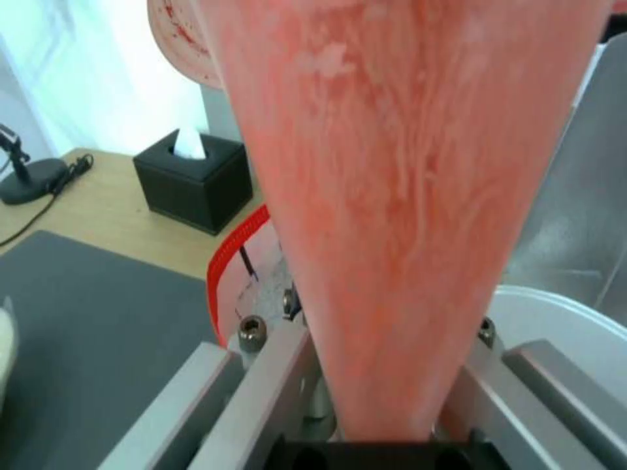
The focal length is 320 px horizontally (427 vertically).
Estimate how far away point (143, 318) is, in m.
0.488
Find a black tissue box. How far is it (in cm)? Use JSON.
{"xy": [201, 193], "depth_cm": 56.7}
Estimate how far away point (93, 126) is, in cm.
90.8
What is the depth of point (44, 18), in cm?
80.1
